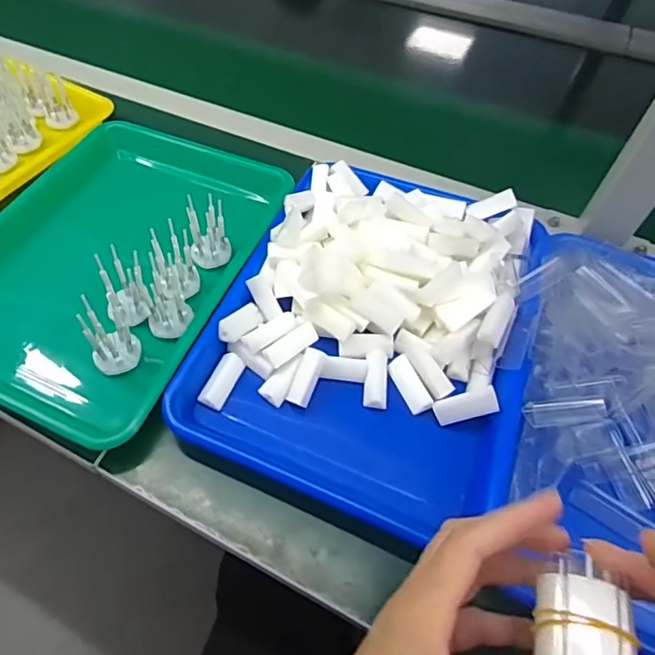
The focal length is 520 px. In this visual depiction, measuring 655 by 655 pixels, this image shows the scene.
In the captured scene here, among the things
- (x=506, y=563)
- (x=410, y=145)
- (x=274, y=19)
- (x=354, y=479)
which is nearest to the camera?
(x=506, y=563)

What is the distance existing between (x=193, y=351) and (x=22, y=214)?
0.254m

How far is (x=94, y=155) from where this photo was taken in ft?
1.780

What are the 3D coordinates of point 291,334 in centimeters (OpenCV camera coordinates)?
(-3.0, 0.5, 43.0)

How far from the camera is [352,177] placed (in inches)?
21.03

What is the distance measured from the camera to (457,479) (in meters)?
0.402

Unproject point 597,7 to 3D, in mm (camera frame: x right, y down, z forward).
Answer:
(574, -686, 1119)

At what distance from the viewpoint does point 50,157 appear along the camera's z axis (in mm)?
551

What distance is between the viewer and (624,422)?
42.4 centimetres

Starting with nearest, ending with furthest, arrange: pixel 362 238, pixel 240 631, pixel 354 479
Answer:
pixel 354 479
pixel 362 238
pixel 240 631

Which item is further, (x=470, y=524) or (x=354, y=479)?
(x=354, y=479)

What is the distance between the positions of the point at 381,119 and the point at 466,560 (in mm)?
982

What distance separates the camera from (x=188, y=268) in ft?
1.545

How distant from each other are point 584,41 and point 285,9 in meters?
1.052

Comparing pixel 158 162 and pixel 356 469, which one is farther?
pixel 158 162

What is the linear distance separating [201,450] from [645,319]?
14.07 inches

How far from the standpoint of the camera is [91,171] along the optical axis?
0.536 metres

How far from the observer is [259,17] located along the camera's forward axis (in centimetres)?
160.3

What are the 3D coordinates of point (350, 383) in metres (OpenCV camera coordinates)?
(0.017, 0.044, 0.434)

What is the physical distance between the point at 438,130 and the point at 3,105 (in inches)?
29.68

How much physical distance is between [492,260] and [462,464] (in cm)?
18.3

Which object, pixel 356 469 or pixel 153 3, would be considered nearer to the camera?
pixel 356 469

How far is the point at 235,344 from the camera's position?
0.433 m
